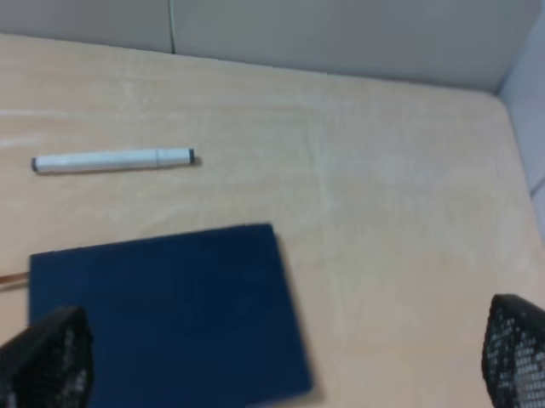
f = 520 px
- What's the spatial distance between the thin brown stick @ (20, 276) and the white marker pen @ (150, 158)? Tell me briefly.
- About 15.4 cm apart.
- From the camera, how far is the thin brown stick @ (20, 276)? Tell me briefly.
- I'd estimate 42.4 cm.
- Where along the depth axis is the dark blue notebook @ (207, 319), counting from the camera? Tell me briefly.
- Roughly 41.9 cm from the viewpoint.
